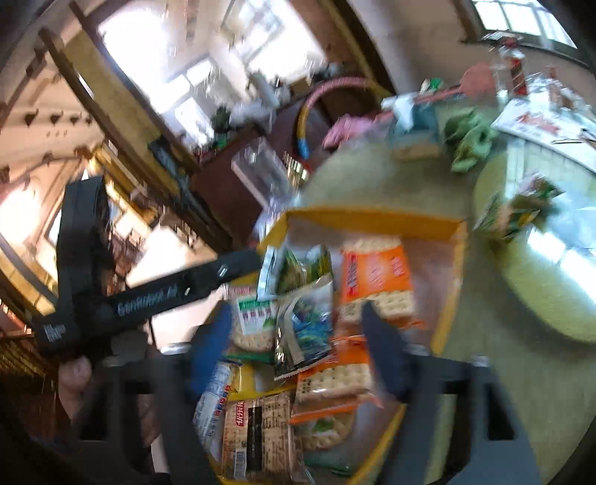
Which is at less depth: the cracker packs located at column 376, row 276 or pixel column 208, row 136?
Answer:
the cracker packs located at column 376, row 276
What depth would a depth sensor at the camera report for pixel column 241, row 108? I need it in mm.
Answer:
about 1067 millimeters
